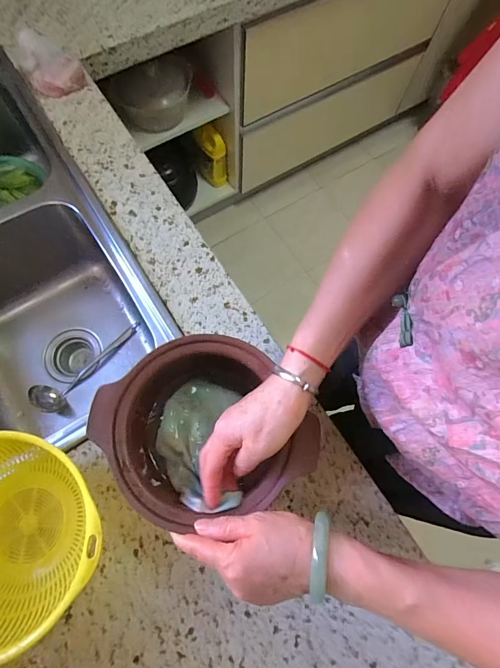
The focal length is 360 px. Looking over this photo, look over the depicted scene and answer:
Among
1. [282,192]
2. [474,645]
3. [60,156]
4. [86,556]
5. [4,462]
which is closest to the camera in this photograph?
[474,645]

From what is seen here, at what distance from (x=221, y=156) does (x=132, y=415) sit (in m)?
1.13

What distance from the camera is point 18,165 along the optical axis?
75.3 cm

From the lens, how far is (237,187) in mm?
1417

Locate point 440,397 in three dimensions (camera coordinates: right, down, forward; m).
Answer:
(0.136, 0.045, 0.257)

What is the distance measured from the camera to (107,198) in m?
0.60

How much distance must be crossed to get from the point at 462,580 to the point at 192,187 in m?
1.35

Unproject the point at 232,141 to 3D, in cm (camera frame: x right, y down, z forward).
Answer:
(-5.9, -65.1, 121.9)

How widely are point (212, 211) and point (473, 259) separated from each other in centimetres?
137.7

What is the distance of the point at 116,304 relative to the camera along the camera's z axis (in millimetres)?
751

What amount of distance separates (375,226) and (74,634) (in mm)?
549

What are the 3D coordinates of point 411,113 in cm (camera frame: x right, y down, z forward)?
(71.8, -98.4, 160.2)

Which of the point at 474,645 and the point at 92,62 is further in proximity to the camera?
the point at 92,62

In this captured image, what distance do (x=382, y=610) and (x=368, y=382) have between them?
0.17 metres

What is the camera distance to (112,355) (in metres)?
0.73

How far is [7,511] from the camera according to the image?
17.58 inches

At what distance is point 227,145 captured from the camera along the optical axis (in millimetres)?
1226

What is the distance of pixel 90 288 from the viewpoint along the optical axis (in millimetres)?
771

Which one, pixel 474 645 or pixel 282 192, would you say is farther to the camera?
pixel 282 192

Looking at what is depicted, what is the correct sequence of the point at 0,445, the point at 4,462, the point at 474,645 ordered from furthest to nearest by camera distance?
the point at 4,462 → the point at 0,445 → the point at 474,645

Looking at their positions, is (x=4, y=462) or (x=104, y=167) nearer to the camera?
(x=4, y=462)

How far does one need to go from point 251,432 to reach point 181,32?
33.16 inches

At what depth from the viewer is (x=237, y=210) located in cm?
150.6
